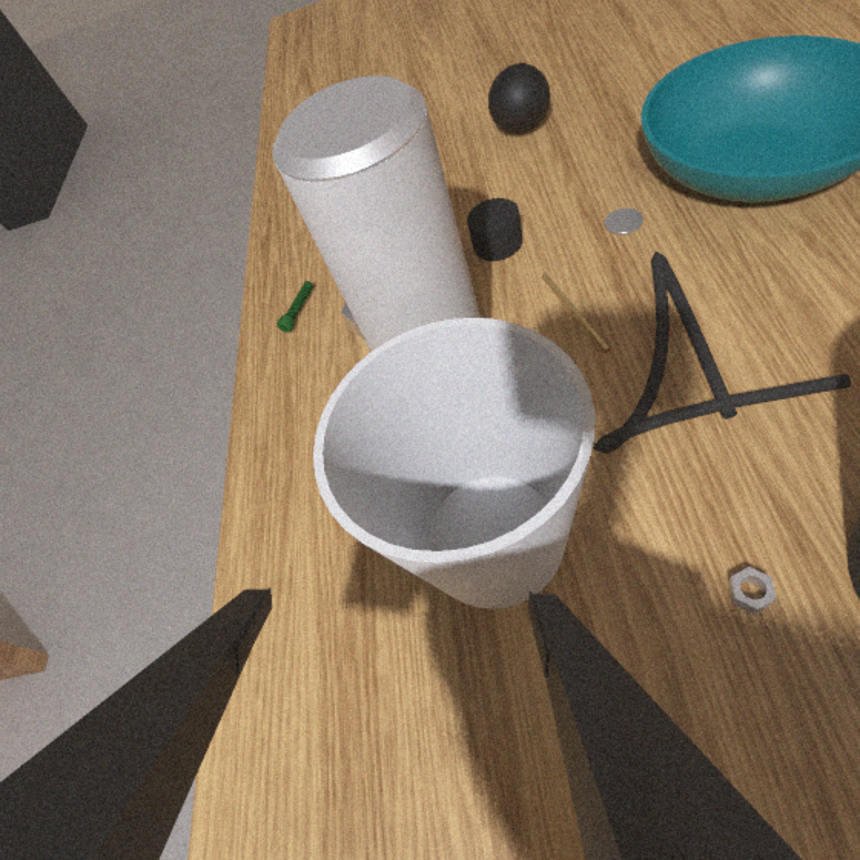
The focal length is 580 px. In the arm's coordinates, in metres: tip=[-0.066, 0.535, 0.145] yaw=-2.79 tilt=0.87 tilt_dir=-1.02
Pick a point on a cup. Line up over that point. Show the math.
Cup: at (461, 456)
Going straight down, the gripper lands at: (462, 664)
Gap right in the image: about 0.005 m
Gap up in the image: about 0.077 m
Image right, in the arm's axes = (cos(yaw), sin(yaw)) = (cos(-2.79), sin(-2.79)) = (-0.939, -0.344)
Image up, in the arm's axes = (-sin(yaw), cos(yaw)) = (0.344, -0.939)
Move = gap right * image right + gap up * image up = 0.005 * (-0.939, -0.344) + 0.077 * (0.344, -0.939) = (0.022, -0.074) m
Goal = tip + move = (-0.066, 0.535) + (0.022, -0.074) = (-0.044, 0.461) m
Length of the move = sqrt(0.022^2 + (-0.074)^2) = 0.077 m
Lined up already (within 0.02 m)? 0.077 >= 0.02, so no
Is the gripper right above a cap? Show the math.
Cap: at (495, 229)
Going straight down, the gripper lands at: (462, 664)
Gap right in the image: about 0.025 m
Gap up in the image: about 0.216 m
Image right, in the arm's axes = (cos(yaw), sin(yaw)) = (cos(-2.79), sin(-2.79)) = (-0.939, -0.344)
Image up, in the arm's axes = (-sin(yaw), cos(yaw)) = (0.344, -0.939)
Move = gap right * image right + gap up * image up = 0.025 * (-0.939, -0.344) + 0.216 * (0.344, -0.939) = (0.051, -0.211) m
Goal = tip + move = (-0.066, 0.535) + (0.051, -0.211) = (-0.015, 0.324) m
Length of the move = sqrt(0.051^2 + (-0.211)^2) = 0.217 m
Lined up (within 0.02 m)? 0.217 >= 0.02, so no
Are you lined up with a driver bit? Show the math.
Driver bit: at (576, 314)
Going straight down, the gripper lands at: (462, 664)
Gap right in the image: about 0.061 m
Gap up in the image: about 0.162 m
Image right, in the arm's axes = (cos(yaw), sin(yaw)) = (cos(-2.79), sin(-2.79)) = (-0.939, -0.344)
Image up, in the arm's axes = (-sin(yaw), cos(yaw)) = (0.344, -0.939)
Move = gap right * image right + gap up * image up = 0.061 * (-0.939, -0.344) + 0.162 * (0.344, -0.939) = (-0.002, -0.173) m
Goal = tip + move = (-0.066, 0.535) + (-0.002, -0.173) = (-0.068, 0.362) m
Length of the move = sqrt((-0.002)^2 + (-0.173)^2) = 0.173 m
Lined up (within 0.02 m)? 0.173 >= 0.02, so no
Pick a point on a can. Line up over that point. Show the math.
Can: at (377, 205)
Going straight down, the gripper lands at: (462, 664)
Gap right in the image: about -0.002 m
Gap up in the image: about 0.116 m
Image right, in the arm's axes = (cos(yaw), sin(yaw)) = (cos(-2.79), sin(-2.79)) = (-0.939, -0.344)
Image up, in the arm's axes = (-sin(yaw), cos(yaw)) = (0.344, -0.939)
Move = gap right * image right + gap up * image up = -0.002 * (-0.939, -0.344) + 0.116 * (0.344, -0.939) = (0.042, -0.108) m
Goal = tip + move = (-0.066, 0.535) + (0.042, -0.108) = (-0.024, 0.427) m
Length of the move = sqrt(0.042^2 + (-0.108)^2) = 0.116 m
Lined up already (within 0.02 m)? 0.116 >= 0.02, so no
